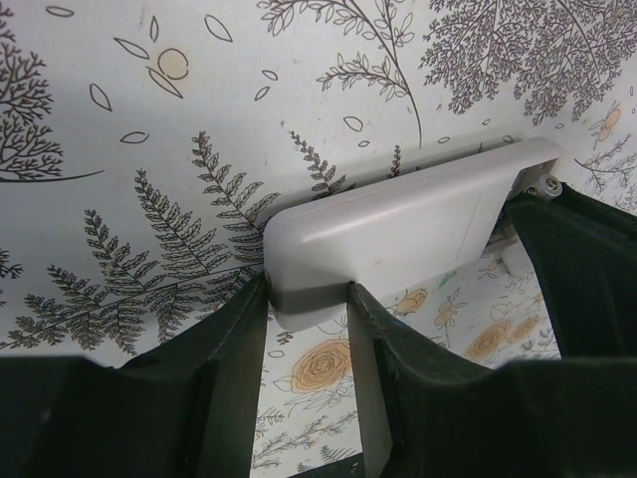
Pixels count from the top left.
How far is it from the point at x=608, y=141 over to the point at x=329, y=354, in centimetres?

18.6 centimetres

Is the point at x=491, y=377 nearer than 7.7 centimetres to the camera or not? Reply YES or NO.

YES

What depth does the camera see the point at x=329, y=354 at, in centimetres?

20.2 centimetres

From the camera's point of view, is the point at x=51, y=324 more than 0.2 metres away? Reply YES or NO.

NO

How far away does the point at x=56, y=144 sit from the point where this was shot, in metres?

0.095 metres

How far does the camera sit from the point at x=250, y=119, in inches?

4.5 inches

